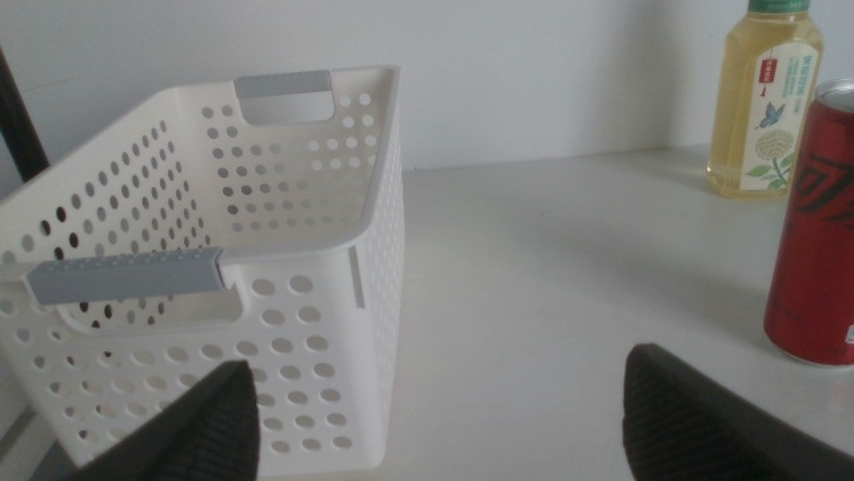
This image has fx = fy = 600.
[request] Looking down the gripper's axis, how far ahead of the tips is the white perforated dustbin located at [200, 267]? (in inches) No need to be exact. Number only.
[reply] 4
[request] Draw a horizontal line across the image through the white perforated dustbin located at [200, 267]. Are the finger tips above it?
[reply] no
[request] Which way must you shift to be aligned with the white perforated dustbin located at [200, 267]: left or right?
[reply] left
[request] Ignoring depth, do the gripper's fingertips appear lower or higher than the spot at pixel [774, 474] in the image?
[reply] higher
